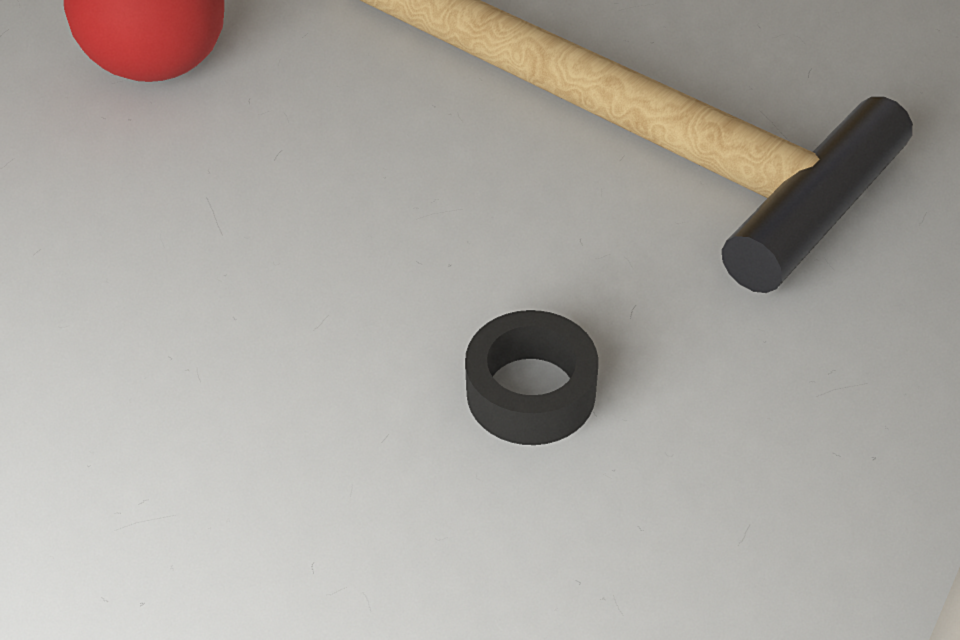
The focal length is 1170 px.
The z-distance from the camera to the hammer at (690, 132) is 49.6 cm.
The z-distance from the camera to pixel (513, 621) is 37.1 cm.
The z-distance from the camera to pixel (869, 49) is 56.6 cm.
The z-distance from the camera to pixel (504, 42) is 54.0 cm.
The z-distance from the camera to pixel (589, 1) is 59.8 cm.
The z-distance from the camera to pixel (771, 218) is 45.2 cm.
